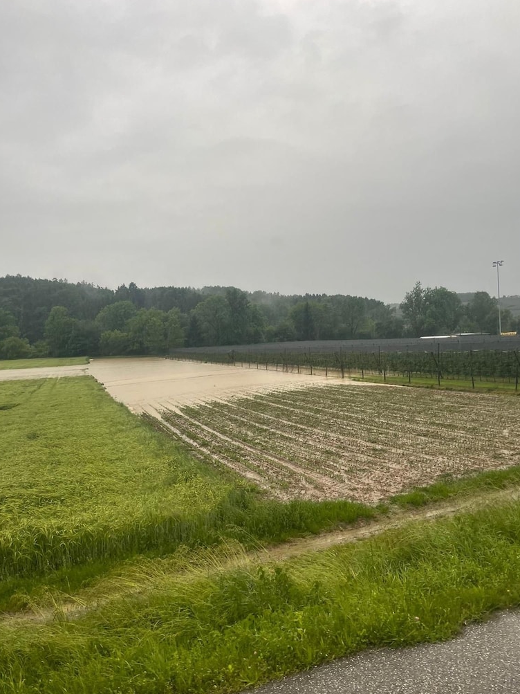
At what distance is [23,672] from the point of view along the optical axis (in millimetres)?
4000

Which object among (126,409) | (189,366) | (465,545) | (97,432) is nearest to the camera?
(465,545)

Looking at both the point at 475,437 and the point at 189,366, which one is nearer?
the point at 475,437

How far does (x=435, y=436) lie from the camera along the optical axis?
15.0 metres

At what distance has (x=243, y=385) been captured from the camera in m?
37.9

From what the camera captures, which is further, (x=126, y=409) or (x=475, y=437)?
(x=126, y=409)

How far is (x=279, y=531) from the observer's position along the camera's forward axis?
25.4 feet

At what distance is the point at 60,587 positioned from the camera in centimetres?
620

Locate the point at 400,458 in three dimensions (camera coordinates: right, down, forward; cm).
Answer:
(365, 290, 1255)

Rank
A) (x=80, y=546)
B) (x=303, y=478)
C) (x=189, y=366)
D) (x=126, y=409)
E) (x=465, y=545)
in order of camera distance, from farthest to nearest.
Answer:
(x=189, y=366)
(x=126, y=409)
(x=303, y=478)
(x=80, y=546)
(x=465, y=545)

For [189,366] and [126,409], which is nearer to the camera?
[126,409]

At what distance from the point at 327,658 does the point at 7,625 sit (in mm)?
3330

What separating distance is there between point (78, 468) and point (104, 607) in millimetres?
7419

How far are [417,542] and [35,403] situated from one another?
27.5m

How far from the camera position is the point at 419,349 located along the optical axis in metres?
52.8

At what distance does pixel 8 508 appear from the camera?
874cm

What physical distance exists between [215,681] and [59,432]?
15.5m

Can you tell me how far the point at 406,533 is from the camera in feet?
20.7

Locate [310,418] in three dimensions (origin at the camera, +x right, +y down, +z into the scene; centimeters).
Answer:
(209, 299, 1993)

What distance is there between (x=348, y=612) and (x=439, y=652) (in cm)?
78

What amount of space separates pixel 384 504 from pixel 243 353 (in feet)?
211

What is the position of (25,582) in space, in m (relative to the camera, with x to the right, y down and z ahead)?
(-3.14, 3.16, 6.46)

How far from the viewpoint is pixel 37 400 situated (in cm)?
3091
